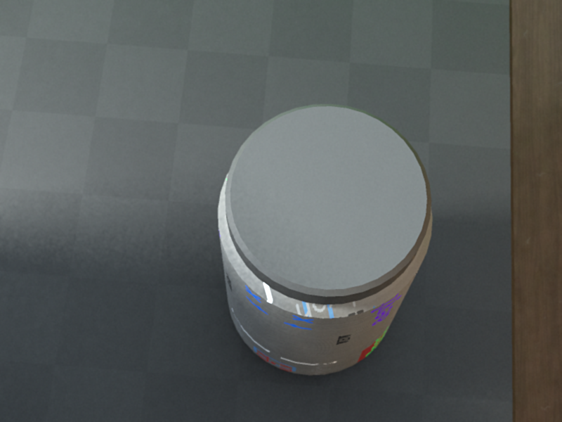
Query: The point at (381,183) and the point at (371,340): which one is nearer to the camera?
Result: The point at (381,183).
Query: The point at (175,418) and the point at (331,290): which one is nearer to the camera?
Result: The point at (331,290).
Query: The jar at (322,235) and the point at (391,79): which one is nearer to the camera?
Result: The jar at (322,235).
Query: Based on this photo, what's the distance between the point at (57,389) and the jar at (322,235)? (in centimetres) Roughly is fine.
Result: 18 centimeters.
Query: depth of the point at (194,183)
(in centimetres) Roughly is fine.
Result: 50 centimeters.
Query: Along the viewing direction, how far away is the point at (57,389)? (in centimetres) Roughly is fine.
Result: 46 centimeters.
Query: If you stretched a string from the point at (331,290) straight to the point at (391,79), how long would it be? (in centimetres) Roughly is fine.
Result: 21 centimeters.
